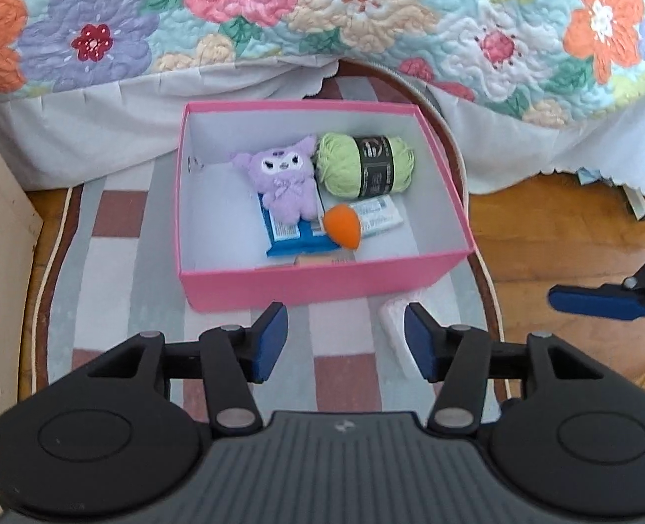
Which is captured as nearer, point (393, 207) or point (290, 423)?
point (290, 423)

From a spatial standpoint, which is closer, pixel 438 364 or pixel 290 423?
pixel 290 423

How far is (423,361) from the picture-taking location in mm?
109

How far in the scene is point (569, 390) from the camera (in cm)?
6.1

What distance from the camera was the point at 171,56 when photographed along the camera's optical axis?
363 millimetres

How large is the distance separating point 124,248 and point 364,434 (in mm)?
412

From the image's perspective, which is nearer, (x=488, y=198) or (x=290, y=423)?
(x=290, y=423)

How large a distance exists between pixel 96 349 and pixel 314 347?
23.9 centimetres

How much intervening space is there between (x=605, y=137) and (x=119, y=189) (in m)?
0.794

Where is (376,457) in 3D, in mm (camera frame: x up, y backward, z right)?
(-32, -54, 8)

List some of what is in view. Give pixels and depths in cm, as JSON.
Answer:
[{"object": "orange sponge", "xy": [344, 226], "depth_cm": 40.2}, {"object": "purple plush toy", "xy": [285, 184], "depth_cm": 40.7}, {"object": "green yarn ball", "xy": [364, 164], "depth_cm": 42.4}, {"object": "blue packet", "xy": [290, 241], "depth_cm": 41.1}, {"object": "striped rug", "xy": [121, 261], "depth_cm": 38.5}, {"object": "white tube", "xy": [381, 216], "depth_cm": 45.1}]

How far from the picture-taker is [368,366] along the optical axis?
1.287 feet

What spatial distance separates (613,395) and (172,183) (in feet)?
1.571

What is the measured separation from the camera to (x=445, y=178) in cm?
39.2

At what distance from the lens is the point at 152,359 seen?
0.269ft

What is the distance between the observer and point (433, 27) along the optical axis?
321 millimetres

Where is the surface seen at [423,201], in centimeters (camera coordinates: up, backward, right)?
(7.4, -44.3, 12.6)

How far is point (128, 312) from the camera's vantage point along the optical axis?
36.2 centimetres
